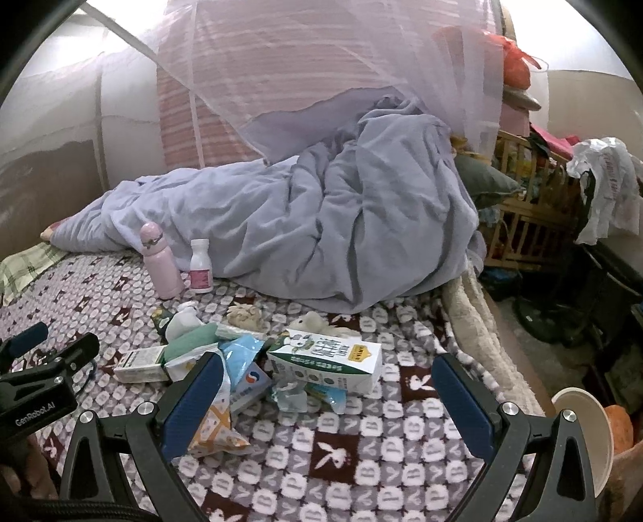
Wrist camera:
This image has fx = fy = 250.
Which has the lower depth value, the point at <319, 416> or the point at <391, 225>?
=> The point at <319, 416>
Where along the depth axis is the point at <156, 259>, counting from the camera? Roughly is fine. Spell it out.
=> Forty-one centimetres
From where this photo was taken, how far away is the milk carton at <328, 356>? Roughly is fine. Spell it out.
=> Twenty-five centimetres
Does the gap between the lens and the point at <354, 103> exceed 25 centimetres?
=> Yes
How far away from the viewer does the point at <360, 427> sit? Roughly is fine. Spell it out.
=> Twenty-four centimetres
depth of the point at <150, 305>
Roughly is fine. Spell it out.
=> Forty-four centimetres
